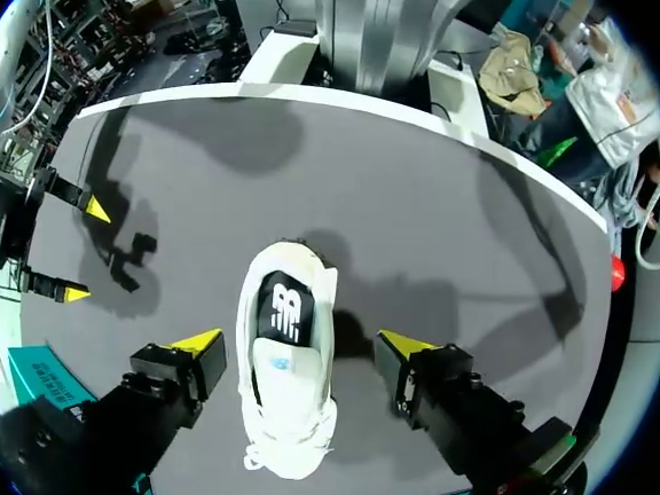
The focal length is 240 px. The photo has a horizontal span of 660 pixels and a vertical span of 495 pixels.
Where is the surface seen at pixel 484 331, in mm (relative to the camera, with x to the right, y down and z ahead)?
(222, 118, 280)

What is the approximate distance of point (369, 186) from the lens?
1.015ft

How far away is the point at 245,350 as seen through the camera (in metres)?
0.19

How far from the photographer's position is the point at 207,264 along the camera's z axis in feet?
0.93

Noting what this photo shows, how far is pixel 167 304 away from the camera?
0.27 metres

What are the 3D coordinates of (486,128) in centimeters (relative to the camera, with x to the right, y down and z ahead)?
(51.8, -38.0, 60.0)

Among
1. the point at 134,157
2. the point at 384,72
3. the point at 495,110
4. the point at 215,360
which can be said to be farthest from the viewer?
the point at 495,110

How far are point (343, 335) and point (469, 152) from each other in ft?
1.11

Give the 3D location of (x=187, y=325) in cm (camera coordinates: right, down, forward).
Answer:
(-18.5, 10.4, 26.7)

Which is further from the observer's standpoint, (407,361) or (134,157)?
(134,157)

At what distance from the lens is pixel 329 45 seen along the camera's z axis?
1.668 ft

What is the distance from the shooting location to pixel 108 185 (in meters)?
0.30

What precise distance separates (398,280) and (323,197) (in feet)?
0.46

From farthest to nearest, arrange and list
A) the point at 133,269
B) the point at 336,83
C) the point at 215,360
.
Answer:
1. the point at 336,83
2. the point at 133,269
3. the point at 215,360

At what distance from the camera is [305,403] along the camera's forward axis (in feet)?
0.60

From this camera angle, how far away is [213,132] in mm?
318

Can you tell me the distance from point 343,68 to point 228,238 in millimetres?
595

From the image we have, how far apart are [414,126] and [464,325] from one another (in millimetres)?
303

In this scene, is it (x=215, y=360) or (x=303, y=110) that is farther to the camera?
(x=303, y=110)

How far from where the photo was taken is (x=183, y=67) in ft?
4.07

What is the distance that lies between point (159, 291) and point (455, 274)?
404 mm

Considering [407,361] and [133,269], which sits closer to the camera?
[407,361]

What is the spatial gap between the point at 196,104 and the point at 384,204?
1.198 ft
